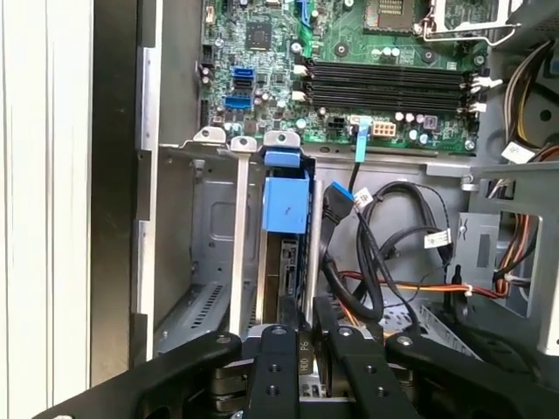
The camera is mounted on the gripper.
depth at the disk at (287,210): 167 mm
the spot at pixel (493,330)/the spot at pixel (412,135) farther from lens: The spot at pixel (412,135)
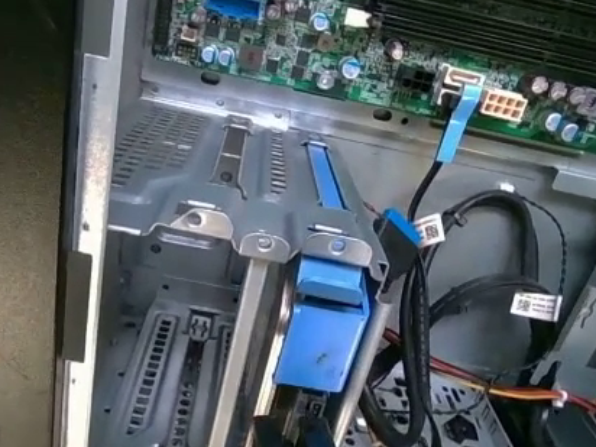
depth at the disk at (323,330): 155 mm
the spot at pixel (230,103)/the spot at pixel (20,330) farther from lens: The spot at pixel (230,103)
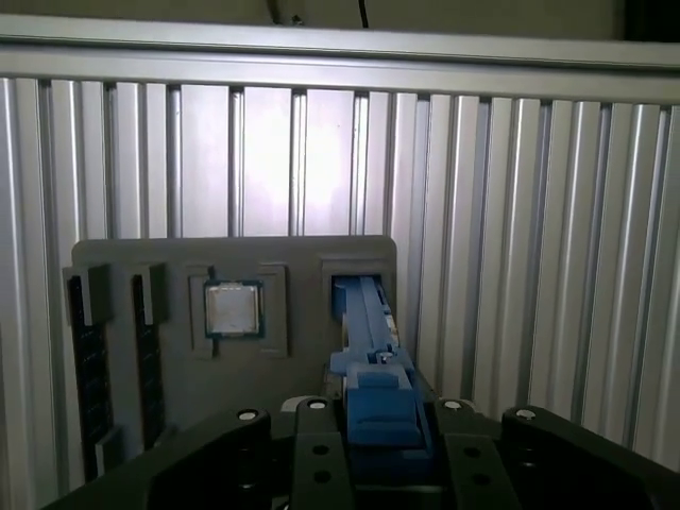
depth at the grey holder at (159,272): 253 mm
